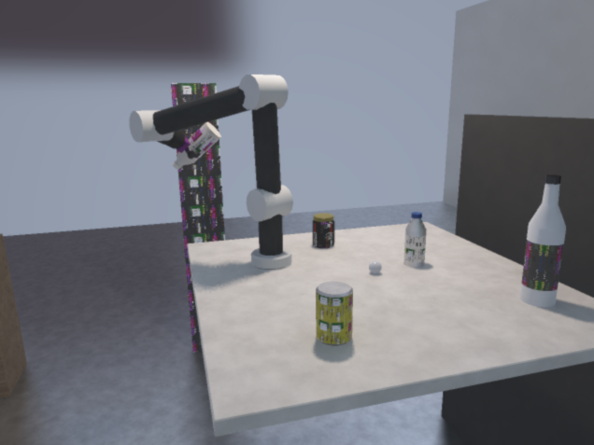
- Out of the bottle located at column 544, row 249 and the can located at column 333, row 312, which one is the farther away?
- The bottle
- Out of the spot at pixel column 377, row 265 and the jar located at column 323, row 230, which one is the farther away?
- The jar located at column 323, row 230
- Out of the spot at pixel column 4, row 283 and the spot at pixel column 149, row 345, which one is the farther away?
- The spot at pixel column 149, row 345
- Out of the spot at pixel column 38, row 409 and the spot at pixel column 388, row 363, which one is the farther away?
- The spot at pixel column 38, row 409
- Out of the spot at pixel column 271, row 269 and the spot at pixel column 209, row 175, which one is the farther away?
- The spot at pixel column 209, row 175
